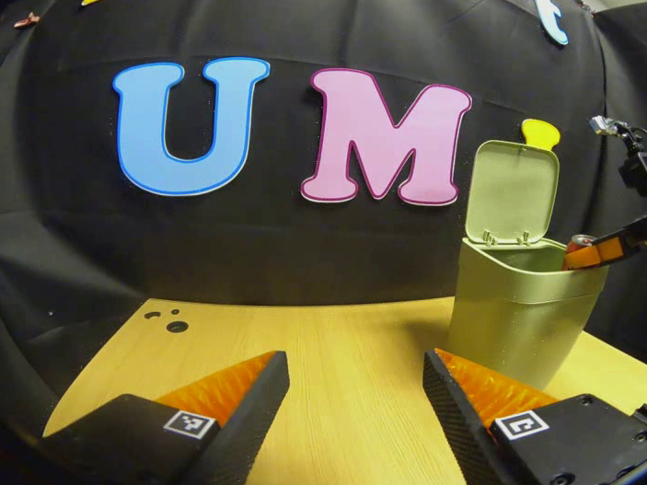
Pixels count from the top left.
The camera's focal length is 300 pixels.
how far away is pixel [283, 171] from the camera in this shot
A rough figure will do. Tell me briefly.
That's 55 cm.
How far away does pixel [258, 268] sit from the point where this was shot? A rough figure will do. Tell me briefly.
The depth is 64 cm.
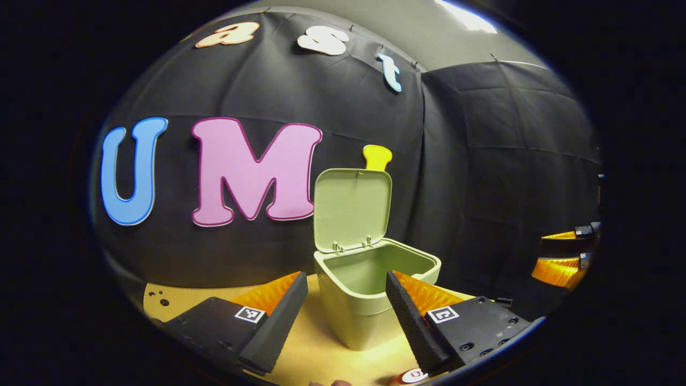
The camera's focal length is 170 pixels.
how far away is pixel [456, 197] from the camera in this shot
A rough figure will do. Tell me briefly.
That's 73 cm.
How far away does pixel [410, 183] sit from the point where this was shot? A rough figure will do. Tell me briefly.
The depth is 78 cm.
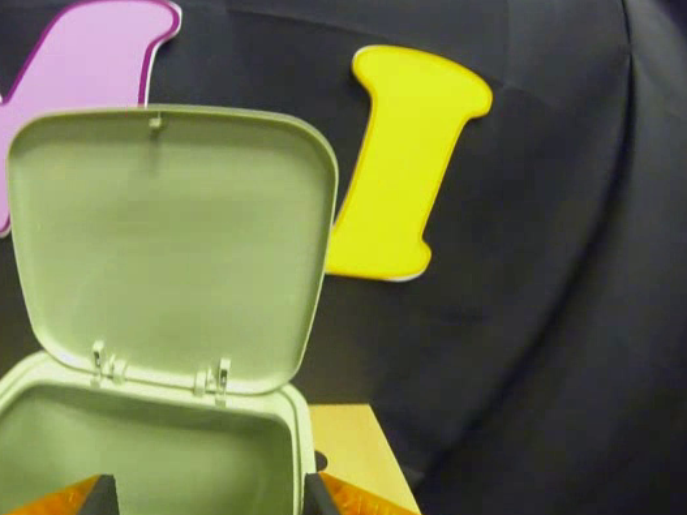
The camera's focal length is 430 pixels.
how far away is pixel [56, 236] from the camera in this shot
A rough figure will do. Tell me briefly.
That's 20 cm.
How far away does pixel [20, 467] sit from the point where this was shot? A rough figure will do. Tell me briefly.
The depth is 19 cm.
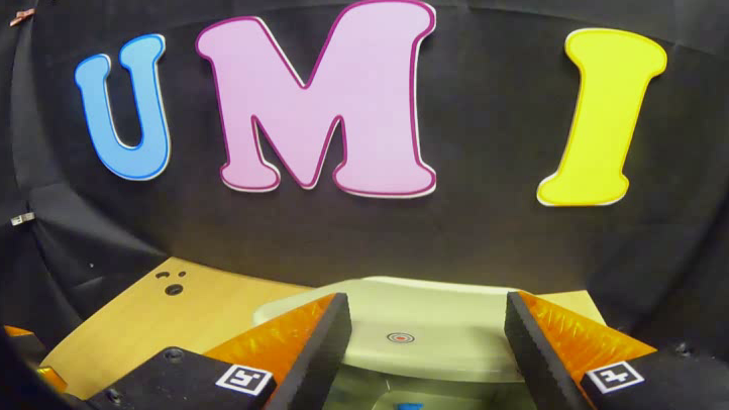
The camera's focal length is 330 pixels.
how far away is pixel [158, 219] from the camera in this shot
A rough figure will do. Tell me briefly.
That's 64 cm.
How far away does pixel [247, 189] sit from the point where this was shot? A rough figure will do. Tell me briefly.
The depth is 52 cm.
